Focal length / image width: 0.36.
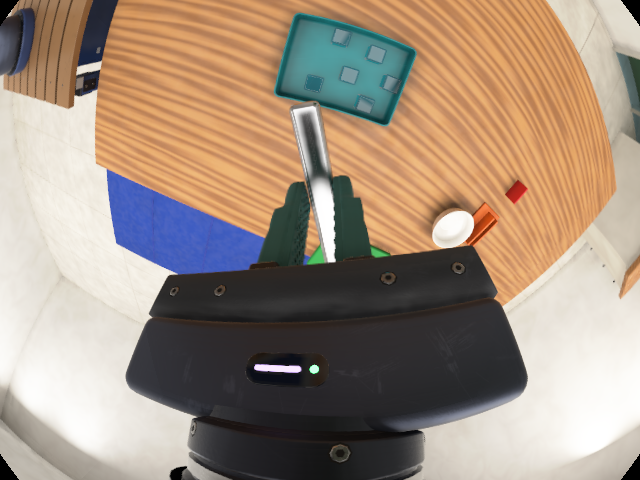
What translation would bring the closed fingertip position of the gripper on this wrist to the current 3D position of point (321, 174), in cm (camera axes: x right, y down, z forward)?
(0.0, -0.9, -1.1)

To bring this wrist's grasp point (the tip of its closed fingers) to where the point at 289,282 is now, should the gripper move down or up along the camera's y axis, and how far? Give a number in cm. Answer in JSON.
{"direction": "down", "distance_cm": 4.4}

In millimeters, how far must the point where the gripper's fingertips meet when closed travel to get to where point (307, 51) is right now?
315

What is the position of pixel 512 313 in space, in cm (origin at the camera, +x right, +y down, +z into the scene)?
(257.0, 98.1, 223.6)

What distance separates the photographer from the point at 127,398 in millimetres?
2017

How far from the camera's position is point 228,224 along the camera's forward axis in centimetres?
147.6

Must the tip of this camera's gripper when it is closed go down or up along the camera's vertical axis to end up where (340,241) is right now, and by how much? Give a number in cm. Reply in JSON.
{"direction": "down", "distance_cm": 3.2}

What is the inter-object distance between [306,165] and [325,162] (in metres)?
0.012

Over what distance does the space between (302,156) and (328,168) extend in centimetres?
1.7

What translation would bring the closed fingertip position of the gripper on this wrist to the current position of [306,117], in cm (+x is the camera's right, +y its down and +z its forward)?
(-0.8, -3.6, -3.4)

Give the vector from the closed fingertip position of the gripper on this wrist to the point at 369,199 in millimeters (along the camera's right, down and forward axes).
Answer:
(106, -56, 338)

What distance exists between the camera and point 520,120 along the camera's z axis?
1.057 ft

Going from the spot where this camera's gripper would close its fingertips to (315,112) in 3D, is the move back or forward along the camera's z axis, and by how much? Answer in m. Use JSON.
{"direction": "back", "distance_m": 0.036}

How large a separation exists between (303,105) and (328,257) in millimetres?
115

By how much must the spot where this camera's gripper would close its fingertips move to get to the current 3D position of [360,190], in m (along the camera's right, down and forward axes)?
(0.084, -0.072, 0.325)

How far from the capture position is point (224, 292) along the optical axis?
66mm

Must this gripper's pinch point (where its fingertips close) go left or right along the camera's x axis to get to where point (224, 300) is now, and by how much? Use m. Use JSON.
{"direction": "left", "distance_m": 0.029}

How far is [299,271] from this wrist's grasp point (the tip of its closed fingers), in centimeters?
9.2

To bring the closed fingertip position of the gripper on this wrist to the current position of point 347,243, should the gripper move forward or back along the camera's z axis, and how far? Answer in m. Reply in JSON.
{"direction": "back", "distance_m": 0.058}

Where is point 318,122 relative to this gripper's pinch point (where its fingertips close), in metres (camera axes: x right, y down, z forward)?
(-0.002, -0.034, -0.032)
